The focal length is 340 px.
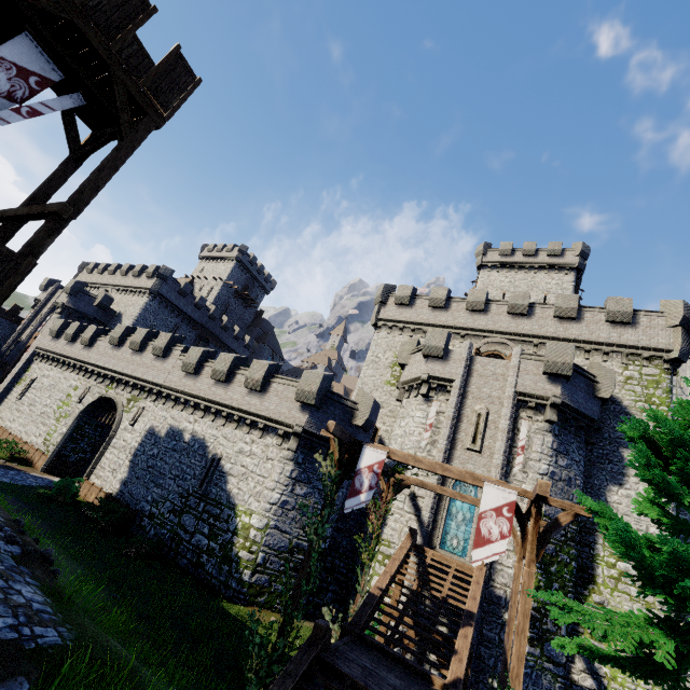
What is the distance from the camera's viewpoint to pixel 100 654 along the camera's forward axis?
5.27m

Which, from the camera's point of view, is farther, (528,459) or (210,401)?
(210,401)

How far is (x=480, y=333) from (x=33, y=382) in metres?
39.7

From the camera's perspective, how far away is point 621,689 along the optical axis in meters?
14.8

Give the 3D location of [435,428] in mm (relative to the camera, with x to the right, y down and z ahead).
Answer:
(5406, 5018, 20719)

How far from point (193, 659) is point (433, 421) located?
15367 millimetres

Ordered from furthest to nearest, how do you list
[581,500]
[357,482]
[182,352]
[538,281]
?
[538,281], [182,352], [357,482], [581,500]

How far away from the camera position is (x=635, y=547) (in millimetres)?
5961

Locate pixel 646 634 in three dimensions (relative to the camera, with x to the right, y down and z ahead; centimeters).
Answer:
(514, 494, 588)

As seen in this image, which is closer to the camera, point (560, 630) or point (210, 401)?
point (560, 630)

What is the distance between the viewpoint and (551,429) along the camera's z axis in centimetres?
1862

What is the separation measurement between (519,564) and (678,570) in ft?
30.4

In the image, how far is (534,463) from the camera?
1802 centimetres

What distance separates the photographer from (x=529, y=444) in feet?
60.7

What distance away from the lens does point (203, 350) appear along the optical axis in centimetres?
2408

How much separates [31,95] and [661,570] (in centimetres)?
1828

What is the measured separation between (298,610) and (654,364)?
24174 mm

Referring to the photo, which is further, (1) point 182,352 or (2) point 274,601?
(1) point 182,352

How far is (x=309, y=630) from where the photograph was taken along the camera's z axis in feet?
51.5

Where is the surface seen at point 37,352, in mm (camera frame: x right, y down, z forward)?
(-30056, 684, 33688)

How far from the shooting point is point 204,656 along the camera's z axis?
1110 cm

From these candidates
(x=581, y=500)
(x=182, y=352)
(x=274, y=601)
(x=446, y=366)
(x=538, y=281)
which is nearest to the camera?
(x=581, y=500)

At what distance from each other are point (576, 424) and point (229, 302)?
55.2m
